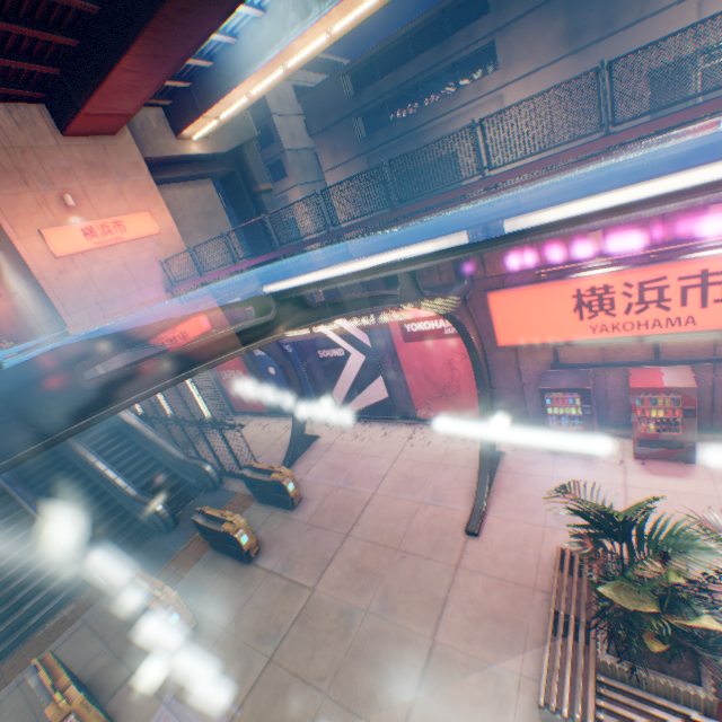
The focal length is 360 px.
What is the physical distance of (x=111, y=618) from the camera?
376 inches

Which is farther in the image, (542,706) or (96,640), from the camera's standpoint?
(96,640)

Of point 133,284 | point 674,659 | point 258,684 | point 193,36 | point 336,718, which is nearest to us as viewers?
point 674,659

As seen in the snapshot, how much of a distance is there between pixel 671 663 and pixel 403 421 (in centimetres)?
917

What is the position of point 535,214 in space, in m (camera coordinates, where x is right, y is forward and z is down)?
(1.04, 2.15, -0.87)

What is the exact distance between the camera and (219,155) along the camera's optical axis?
2098 centimetres

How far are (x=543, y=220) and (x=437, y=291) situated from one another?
8.42m

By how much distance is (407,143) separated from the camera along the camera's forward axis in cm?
2842

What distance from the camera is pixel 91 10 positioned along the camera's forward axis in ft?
34.8

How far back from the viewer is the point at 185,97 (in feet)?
56.4

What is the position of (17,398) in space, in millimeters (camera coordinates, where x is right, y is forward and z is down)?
(-2091, 2197, 230)

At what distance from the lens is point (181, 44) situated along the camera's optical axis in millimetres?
11398

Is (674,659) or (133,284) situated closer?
(674,659)

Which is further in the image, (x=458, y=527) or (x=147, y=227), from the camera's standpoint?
(x=147, y=227)

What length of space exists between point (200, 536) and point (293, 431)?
4.43 m

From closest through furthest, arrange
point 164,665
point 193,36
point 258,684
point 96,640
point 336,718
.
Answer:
point 336,718, point 258,684, point 164,665, point 96,640, point 193,36

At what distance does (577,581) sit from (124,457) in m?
15.8

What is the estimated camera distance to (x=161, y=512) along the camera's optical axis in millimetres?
11789

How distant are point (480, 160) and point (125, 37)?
439 inches

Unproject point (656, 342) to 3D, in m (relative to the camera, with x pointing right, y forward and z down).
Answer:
(6.71, 8.21, -0.42)

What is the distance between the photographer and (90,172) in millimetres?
15211

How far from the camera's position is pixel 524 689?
5.62m

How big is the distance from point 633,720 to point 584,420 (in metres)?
5.73
